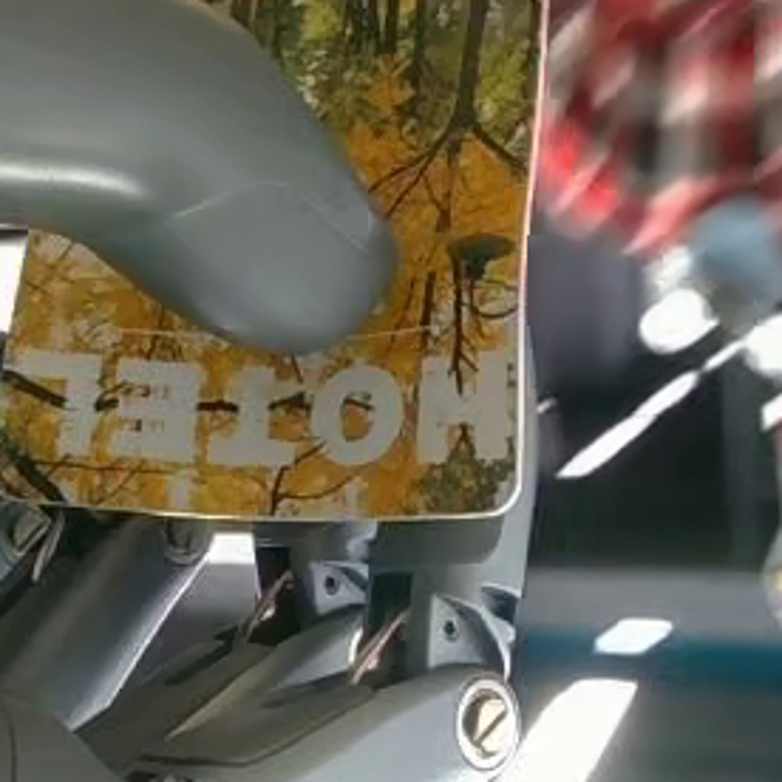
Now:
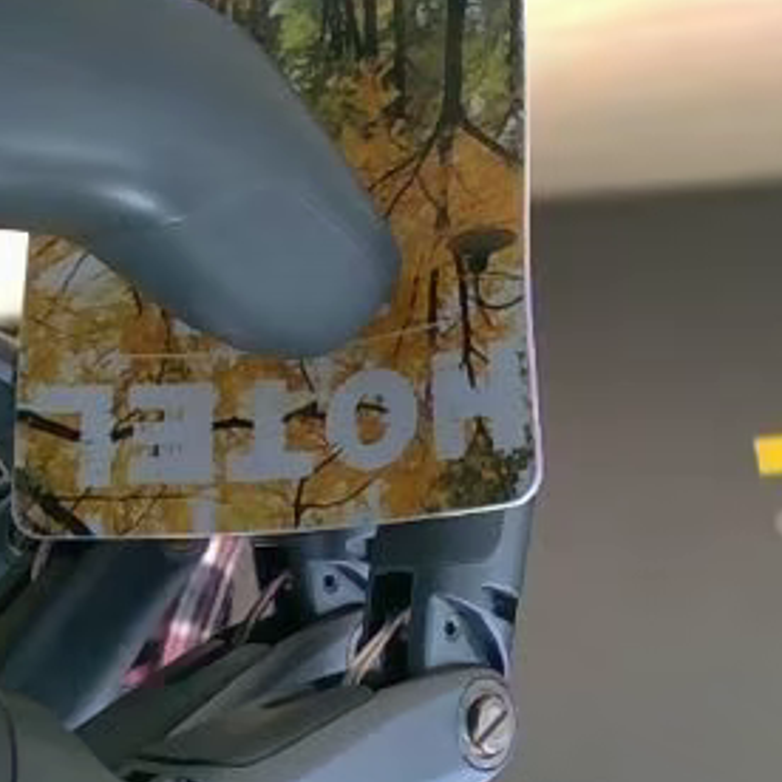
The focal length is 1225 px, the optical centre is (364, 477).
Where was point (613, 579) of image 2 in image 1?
out of view
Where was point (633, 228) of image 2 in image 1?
out of view
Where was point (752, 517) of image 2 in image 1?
out of view
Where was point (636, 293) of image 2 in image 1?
out of view
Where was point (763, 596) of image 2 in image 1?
out of view
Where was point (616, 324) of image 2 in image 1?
out of view
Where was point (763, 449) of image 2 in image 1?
out of view
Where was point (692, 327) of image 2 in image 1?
out of view
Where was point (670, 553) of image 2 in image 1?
out of view
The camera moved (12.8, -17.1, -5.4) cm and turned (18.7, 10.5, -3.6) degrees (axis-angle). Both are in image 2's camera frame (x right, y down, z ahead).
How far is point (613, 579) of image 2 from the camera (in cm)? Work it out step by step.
Match in image 1: out of view, so can't triangulate
Estimated depth ≈ 31.2 cm
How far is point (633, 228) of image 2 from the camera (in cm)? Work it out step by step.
Match in image 1: out of view, so can't triangulate
Estimated depth ≈ 38.1 cm
